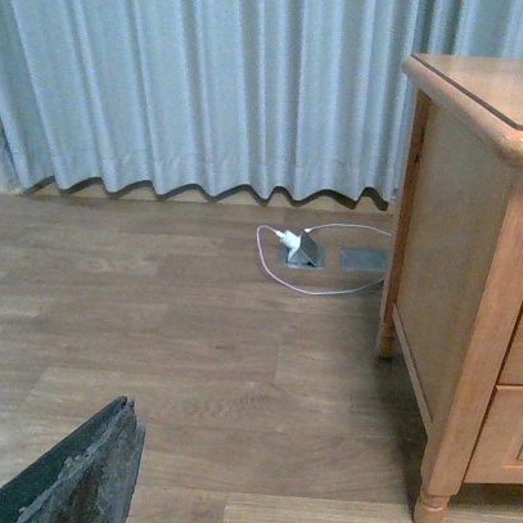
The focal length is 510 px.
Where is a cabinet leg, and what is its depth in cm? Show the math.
Location: (431, 508)
Endpoints: (414, 508), (444, 516)
Size in the image = sqrt((444 - 414)^2 + (516 - 508)^2) = 31 px
True size ≈ 3.7 cm
Distance = focal length * true size / size in the image = 510 * 3.7 / 31 = 60.9 cm
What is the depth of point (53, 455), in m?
0.079
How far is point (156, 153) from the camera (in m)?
1.496
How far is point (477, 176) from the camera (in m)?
0.462
